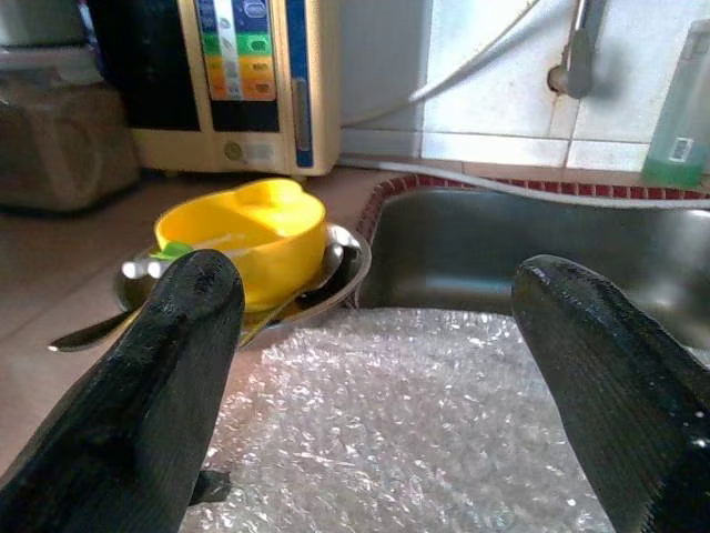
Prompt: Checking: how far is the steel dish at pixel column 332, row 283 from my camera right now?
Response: 0.290 m

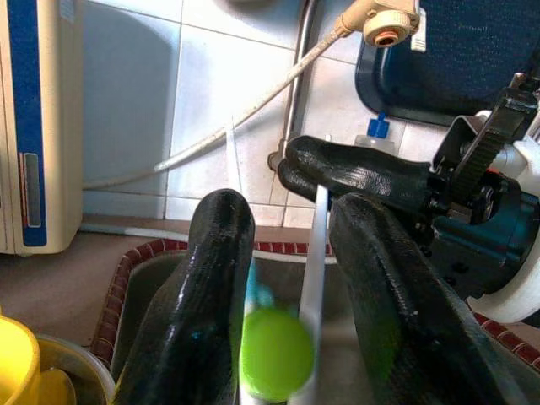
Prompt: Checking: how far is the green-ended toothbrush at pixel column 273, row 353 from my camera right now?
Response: 0.089 m

